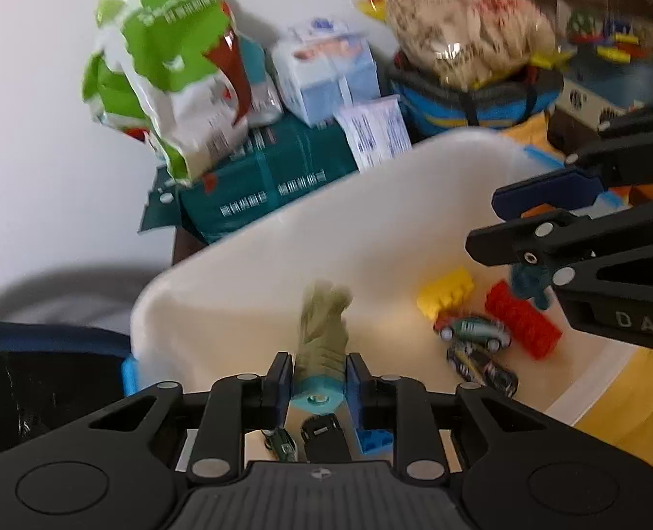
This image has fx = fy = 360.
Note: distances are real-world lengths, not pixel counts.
distance from pixel (561, 373) to pixel (376, 338) is roughly 0.159 metres
Measured from the camera, the closer of pixel (561, 373) and pixel (537, 191) is pixel (537, 191).
Pixel (376, 338) lies at roughly 0.293 metres from the camera.
The camera is separated from pixel (204, 66) by 0.337 metres.
Measured from the camera, the farther of pixel (187, 379) and pixel (523, 111) is pixel (523, 111).
The distance from the camera to pixel (419, 321) is 0.296 metres.
